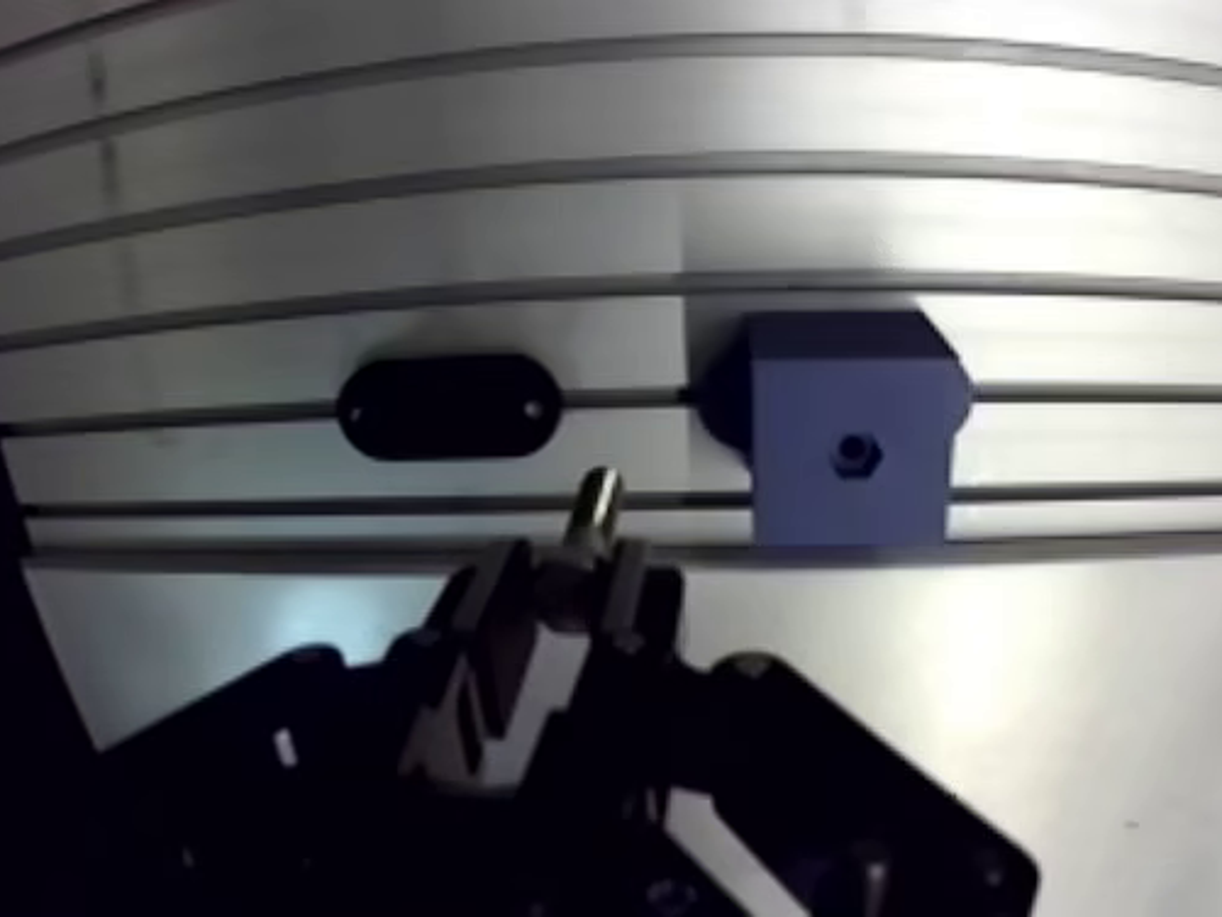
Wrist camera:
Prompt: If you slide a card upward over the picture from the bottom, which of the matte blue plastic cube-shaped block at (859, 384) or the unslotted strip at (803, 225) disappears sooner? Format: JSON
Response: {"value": "the matte blue plastic cube-shaped block"}

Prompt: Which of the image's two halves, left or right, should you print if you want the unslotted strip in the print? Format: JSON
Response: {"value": "right"}

